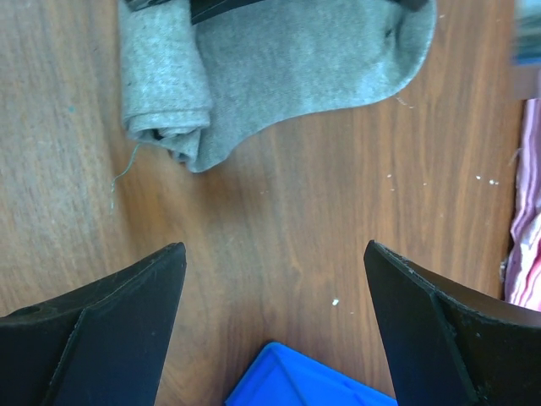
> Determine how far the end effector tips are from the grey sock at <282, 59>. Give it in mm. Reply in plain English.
Distance from the fingertips to the grey sock at <282, 59>: 115 millimeters.
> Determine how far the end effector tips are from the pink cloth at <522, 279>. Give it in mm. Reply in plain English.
Distance from the fingertips to the pink cloth at <522, 279>: 294 millimeters.
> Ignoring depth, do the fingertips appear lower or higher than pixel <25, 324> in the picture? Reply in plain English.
In the picture, the fingertips appear higher than pixel <25, 324>.
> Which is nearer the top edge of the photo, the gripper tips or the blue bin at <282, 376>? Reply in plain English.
The gripper tips are closer to the top edge than the blue bin at <282, 376>.
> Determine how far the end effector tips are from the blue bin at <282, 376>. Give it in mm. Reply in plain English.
Distance from the fingertips to the blue bin at <282, 376>: 112 millimeters.
